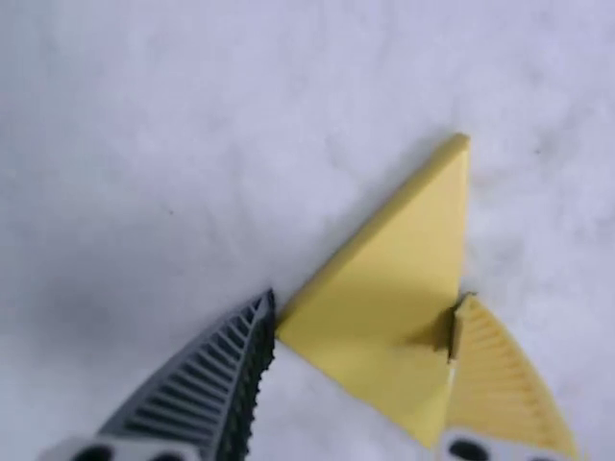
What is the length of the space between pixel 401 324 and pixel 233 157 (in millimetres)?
60

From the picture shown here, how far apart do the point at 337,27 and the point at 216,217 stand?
52mm

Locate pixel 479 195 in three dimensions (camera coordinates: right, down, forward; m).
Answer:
(0.042, -0.009, 0.107)

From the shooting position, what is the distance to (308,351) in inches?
4.57

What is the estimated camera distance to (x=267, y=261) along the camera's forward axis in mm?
114

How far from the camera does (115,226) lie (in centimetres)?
11.1

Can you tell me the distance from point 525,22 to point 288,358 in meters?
0.101

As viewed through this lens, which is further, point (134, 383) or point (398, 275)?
point (134, 383)

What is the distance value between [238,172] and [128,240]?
0.113 ft

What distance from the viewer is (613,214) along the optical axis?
0.108 m

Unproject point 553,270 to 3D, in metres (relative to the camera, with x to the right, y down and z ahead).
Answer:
(0.064, 0.010, 0.114)

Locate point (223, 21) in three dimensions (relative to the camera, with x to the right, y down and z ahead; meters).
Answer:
(-0.018, -0.045, 0.094)

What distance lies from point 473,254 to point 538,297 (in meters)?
0.023

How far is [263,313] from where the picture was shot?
0.109 meters

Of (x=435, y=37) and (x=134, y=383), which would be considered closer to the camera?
(x=435, y=37)

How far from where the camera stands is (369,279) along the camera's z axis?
0.108 m

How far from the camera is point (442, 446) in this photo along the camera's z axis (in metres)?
0.074

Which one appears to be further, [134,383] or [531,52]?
[134,383]

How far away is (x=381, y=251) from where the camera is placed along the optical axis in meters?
0.105

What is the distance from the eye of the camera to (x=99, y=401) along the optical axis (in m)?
0.131

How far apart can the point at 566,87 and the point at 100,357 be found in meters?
0.139
